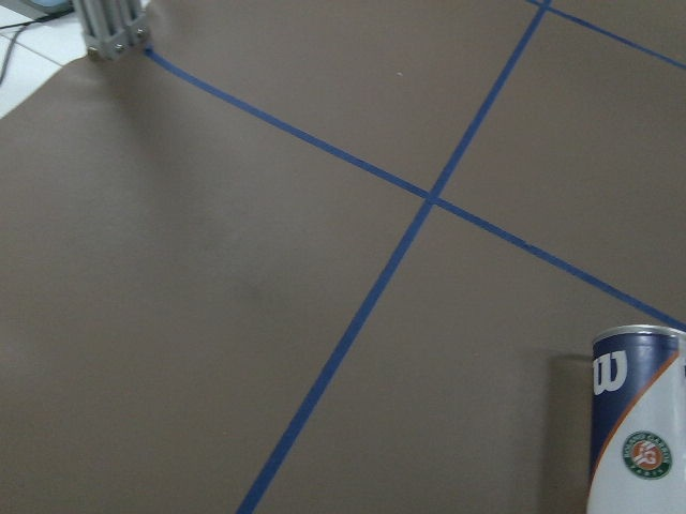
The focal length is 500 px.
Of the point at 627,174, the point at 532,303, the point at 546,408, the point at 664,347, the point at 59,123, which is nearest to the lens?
the point at 664,347

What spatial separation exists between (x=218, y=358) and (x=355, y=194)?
20.3 centimetres

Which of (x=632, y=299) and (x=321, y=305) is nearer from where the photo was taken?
(x=321, y=305)

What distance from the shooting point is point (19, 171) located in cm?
45.1

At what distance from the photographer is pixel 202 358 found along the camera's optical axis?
390 mm

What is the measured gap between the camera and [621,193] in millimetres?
531

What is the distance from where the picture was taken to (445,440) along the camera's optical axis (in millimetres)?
382

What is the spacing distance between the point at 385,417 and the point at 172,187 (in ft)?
0.920

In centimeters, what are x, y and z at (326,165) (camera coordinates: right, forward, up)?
(-1.7, 50.1, 9.4)

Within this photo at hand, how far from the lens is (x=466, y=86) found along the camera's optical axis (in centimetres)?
58.5

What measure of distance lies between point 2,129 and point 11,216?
0.345 ft

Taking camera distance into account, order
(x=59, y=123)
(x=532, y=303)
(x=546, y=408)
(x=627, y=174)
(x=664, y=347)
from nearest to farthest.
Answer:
(x=664, y=347)
(x=546, y=408)
(x=532, y=303)
(x=59, y=123)
(x=627, y=174)

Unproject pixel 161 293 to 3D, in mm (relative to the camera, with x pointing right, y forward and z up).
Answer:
(-150, 412, -29)

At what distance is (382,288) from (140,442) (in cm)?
22.4

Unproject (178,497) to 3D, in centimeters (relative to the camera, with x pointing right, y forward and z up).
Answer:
(-11.3, 34.1, -16.4)

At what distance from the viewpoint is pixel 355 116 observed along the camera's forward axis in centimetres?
53.9

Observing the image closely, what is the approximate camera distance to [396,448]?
37.5 centimetres

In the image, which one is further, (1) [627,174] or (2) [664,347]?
(1) [627,174]

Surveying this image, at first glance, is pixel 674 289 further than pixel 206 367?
Yes

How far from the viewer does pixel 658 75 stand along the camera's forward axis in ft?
2.104

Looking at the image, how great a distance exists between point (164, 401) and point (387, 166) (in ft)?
0.993

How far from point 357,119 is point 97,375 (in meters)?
0.352

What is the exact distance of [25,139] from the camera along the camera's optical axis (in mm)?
469
